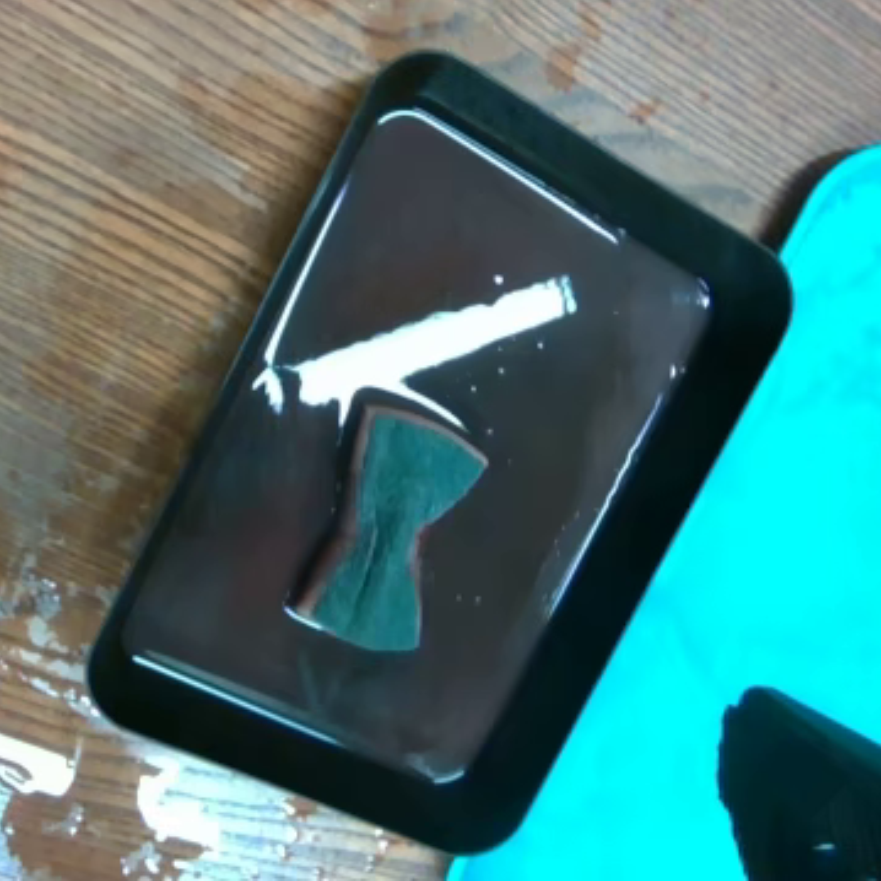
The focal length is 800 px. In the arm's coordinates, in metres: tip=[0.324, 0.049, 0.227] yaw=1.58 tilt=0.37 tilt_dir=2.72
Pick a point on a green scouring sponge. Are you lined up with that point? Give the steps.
Green scouring sponge: pixel (420, 465)
Spot straight below the gripper: (245, 454)
Offset right in the picture ≈ 0.066 m
Offset up in the picture ≈ -0.001 m
Picture right, in the arm's axes = (cos(yaw), sin(yaw)) = (cos(1.58), sin(1.58)) = (-0.009, 1.000)
Picture up, in the arm's axes = (-sin(yaw), cos(yaw)) = (-1.000, -0.009)
Move = offset right × picture right + offset up × picture up = 0.066 × (-0.009, 1.000) + (-0.001) × (-1.000, -0.009) = (0.000, 0.066) m
Target = tip + move = (0.324, 0.049) + (0.000, 0.066) = (0.324, 0.115) m
Distance to move = √(0.000² + 0.066²) = 0.066 m
Lined up (within 0.02 m)? 0.066 ≥ 0.02, so no
